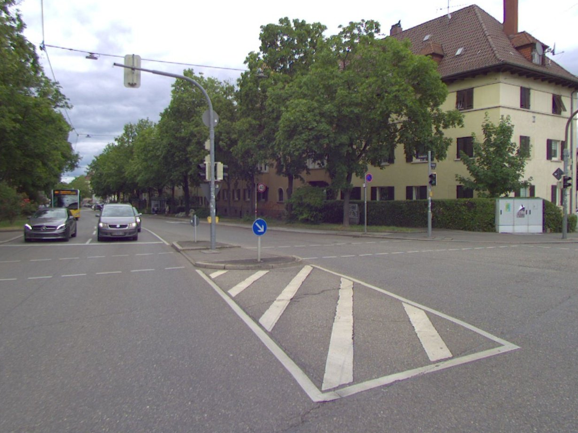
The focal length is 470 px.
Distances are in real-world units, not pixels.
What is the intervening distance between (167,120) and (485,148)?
35.7 metres

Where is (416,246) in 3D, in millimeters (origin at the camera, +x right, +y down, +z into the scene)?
(4503, 1016, 17092)

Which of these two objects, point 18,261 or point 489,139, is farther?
point 489,139

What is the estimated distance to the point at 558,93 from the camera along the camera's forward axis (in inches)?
1237

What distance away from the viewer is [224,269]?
10.5 metres

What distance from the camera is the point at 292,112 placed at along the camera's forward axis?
24205 millimetres

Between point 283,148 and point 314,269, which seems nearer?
point 314,269

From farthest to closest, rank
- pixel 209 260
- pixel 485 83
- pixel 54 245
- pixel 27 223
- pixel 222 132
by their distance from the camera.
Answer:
pixel 222 132, pixel 485 83, pixel 27 223, pixel 54 245, pixel 209 260

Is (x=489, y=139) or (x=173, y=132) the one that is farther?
(x=173, y=132)

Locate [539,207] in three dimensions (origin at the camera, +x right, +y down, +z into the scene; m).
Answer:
(12.63, -0.49, 24.66)

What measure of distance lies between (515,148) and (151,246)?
22381mm

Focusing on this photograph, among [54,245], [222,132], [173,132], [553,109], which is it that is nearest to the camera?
[54,245]

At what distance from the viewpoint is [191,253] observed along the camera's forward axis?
14053 mm

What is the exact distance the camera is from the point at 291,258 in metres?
11.9

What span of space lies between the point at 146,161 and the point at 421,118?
48.9m

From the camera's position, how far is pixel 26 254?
1395 centimetres

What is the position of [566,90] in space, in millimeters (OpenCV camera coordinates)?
(18113, -8000, 31778)

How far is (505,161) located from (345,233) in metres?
8.79

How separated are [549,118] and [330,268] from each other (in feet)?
86.9

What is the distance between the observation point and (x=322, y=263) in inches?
454

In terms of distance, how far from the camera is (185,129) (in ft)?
147

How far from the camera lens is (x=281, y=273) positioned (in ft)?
32.6

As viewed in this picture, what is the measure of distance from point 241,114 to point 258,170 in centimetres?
488
